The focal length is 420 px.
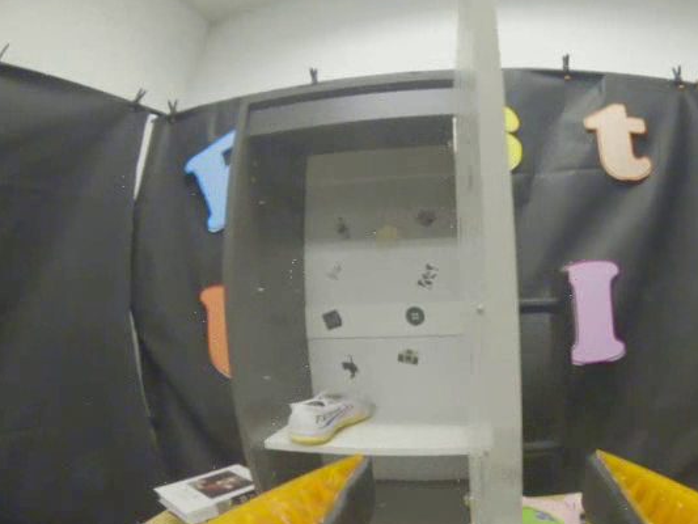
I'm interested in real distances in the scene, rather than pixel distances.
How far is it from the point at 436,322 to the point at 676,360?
696 mm

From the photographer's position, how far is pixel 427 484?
2.321ft

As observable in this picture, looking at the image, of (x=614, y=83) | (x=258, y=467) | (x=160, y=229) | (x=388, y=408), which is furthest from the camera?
(x=160, y=229)

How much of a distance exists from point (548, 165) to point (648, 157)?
0.298 metres

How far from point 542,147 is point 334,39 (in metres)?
0.905

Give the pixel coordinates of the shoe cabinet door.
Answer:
[489, 342]

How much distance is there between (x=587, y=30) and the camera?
1.053 meters

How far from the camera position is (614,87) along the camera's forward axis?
970mm

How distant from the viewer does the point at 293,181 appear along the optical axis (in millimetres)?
835

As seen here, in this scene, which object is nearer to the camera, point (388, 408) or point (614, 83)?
point (388, 408)

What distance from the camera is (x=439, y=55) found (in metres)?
1.217

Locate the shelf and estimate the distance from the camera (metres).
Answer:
[380,439], 0.560 metres

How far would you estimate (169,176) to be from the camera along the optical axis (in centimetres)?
128.6

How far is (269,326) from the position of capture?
2.288 ft

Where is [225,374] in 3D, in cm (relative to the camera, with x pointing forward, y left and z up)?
(110.9, 36.0, -33.9)

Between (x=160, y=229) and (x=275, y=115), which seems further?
(x=160, y=229)

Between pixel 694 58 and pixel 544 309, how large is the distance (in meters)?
1.160

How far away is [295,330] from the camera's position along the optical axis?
2.607 feet

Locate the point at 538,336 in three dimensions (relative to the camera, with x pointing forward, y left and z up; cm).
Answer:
(98.8, -48.1, -21.7)
